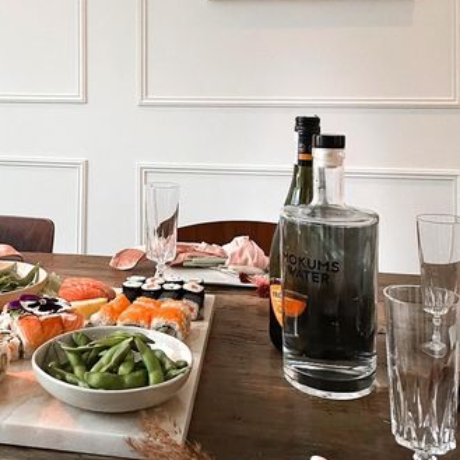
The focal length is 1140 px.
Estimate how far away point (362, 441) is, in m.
1.023
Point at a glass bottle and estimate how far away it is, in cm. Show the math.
Position in the image: (329, 284)
Endpoints: (326, 136), (334, 399)
Size in the image = √((334 - 326)² + (399 - 136)²) = 263 px
Real size ≈ 25.6 cm
Depth = focal length × real size / size in the image = 1140 × 25.6 / 263 = 111.0 cm
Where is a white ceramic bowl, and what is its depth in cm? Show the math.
Position in the image: (120, 394)
Endpoints: (37, 379), (189, 371)
Size in the image = √((189 - 37)² + (379 - 371)²) = 152 px
Real size ≈ 13.7 cm
Depth = focal length × real size / size in the image = 1140 × 13.7 / 152 = 102.8 cm
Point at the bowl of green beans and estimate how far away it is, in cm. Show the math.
Position in the image: (112, 368)
Endpoints: (32, 368), (190, 367)
Size in the image = √((190 - 32)² + (368 - 367)²) = 158 px
Real size ≈ 14.9 cm
Depth = focal length × real size / size in the image = 1140 × 14.9 / 158 = 107.5 cm
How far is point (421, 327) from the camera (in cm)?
91.4
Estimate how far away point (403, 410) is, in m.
0.922
